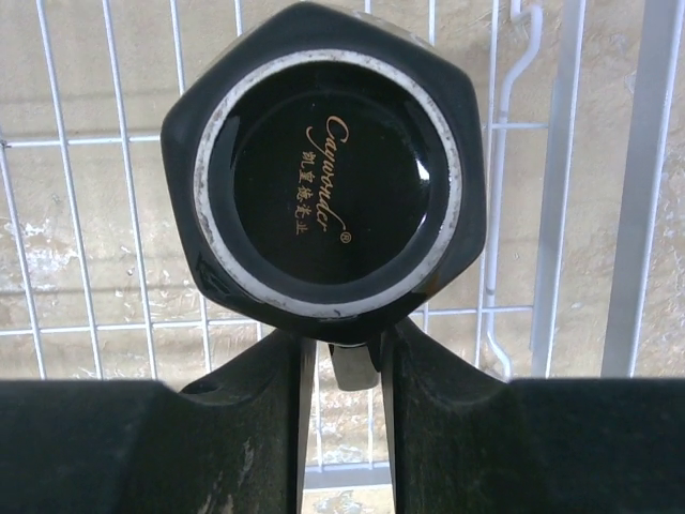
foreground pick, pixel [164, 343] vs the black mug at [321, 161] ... black mug at [321, 161]
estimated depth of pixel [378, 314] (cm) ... 8.6
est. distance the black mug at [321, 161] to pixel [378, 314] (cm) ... 3.3
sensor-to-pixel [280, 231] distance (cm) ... 8.5
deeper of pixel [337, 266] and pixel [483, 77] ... pixel [483, 77]
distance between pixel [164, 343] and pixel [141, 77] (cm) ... 14.5
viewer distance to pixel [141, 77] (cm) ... 21.2
